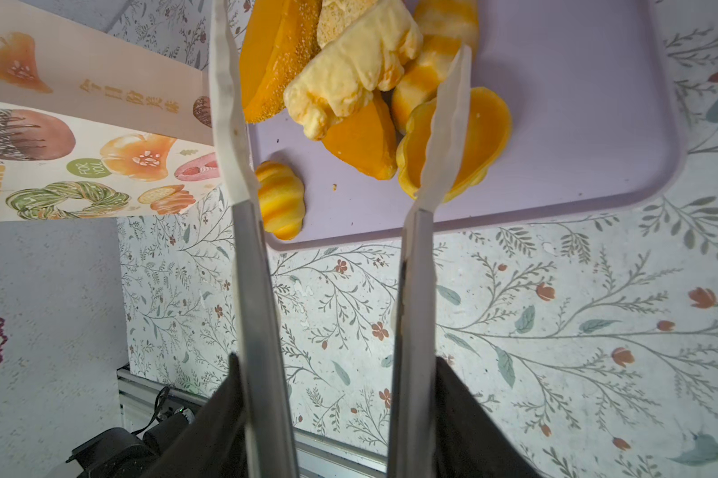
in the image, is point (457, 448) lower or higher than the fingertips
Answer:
In the image, point (457, 448) appears lower than the fingertips.
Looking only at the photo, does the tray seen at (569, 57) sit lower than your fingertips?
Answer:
No.
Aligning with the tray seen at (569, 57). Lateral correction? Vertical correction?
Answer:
Correction is 16.5 cm right and 7.8 cm up.
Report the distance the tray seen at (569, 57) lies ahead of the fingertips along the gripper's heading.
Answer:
The tray seen at (569, 57): 17.4 cm.
